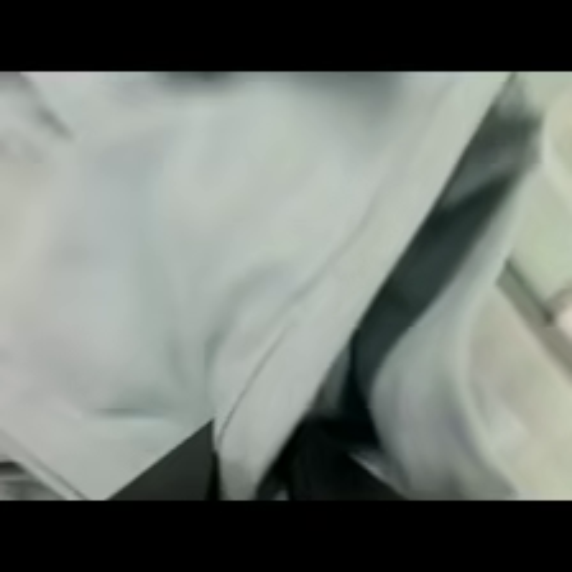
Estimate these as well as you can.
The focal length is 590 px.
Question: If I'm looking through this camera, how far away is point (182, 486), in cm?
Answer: 13.8

